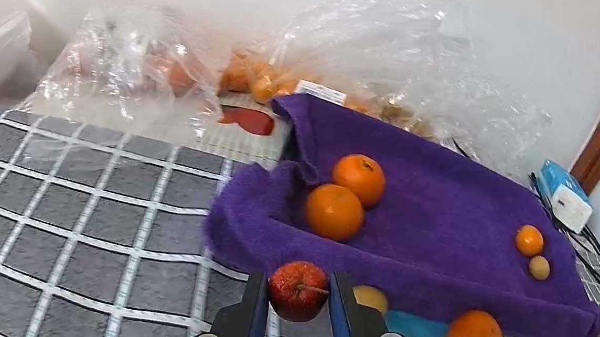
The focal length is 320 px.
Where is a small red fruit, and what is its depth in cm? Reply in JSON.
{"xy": [298, 287], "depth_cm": 10.8}
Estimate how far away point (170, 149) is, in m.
0.23
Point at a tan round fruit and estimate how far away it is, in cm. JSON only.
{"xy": [371, 292], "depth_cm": 17.3}
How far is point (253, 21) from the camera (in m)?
0.39
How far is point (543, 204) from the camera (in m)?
0.43
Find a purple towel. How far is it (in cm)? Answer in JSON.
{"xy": [435, 245], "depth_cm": 25.2}
